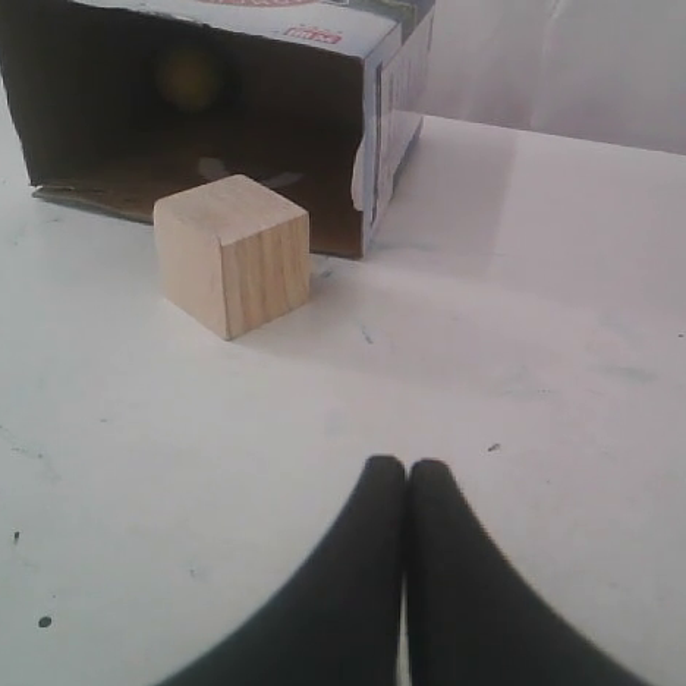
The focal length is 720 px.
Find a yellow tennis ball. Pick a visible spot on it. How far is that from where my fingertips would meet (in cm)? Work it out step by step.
Where the fingertips would meet: at (403, 513), depth ≈ 12.0 cm
Yellow tennis ball: at (189, 74), depth ≈ 61.0 cm
Ahead = object depth − fingertip depth = 61.0 − 12.0 = 49.0 cm
Right of the fingertips ≈ -18.2 cm
Down from the fingertips ≈ -24.0 cm
Distance = √(ahead² + right² + down²) = √(49.0² + (-18.2)² + (-24.0)²) = 57.5 cm
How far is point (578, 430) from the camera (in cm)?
36.3
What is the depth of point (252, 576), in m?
0.281
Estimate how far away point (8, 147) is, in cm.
56.3
